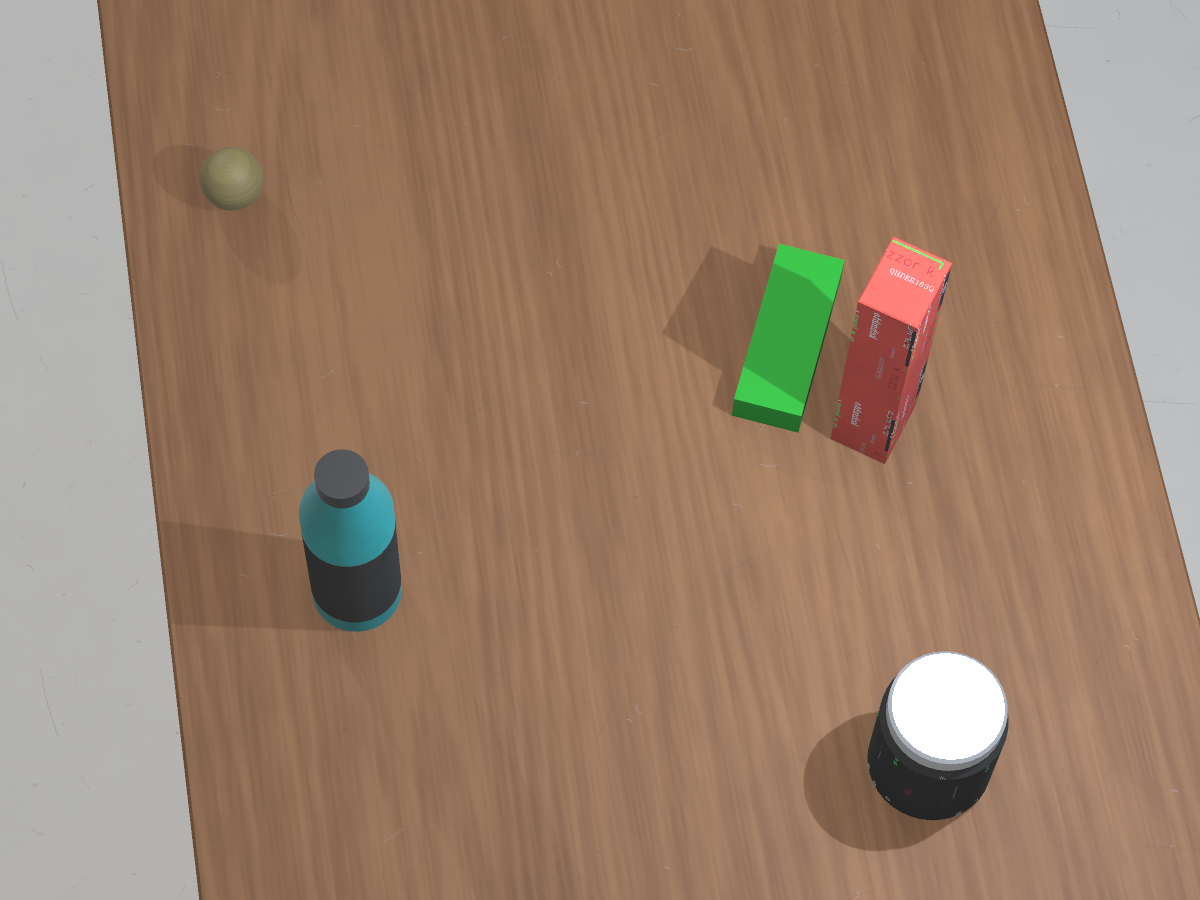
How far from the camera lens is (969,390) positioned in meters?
1.949

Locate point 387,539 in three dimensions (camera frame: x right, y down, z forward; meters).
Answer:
(-0.120, 0.051, 1.782)

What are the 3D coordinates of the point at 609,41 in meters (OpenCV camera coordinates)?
(0.006, -0.266, 2.050)

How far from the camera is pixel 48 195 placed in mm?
2761

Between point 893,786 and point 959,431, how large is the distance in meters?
0.250

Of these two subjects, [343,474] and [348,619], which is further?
[348,619]

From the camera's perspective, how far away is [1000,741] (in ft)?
5.798

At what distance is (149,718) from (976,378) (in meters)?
0.892

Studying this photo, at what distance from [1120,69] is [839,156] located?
0.891 meters

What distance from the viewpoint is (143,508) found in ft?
8.651

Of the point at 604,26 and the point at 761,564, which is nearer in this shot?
the point at 761,564

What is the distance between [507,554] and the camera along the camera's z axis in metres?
1.896

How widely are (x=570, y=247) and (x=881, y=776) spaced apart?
1.324ft

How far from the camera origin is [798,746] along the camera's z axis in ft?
6.064

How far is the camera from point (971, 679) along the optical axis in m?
1.764

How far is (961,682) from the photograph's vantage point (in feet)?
5.783

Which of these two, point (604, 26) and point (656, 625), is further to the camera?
point (604, 26)

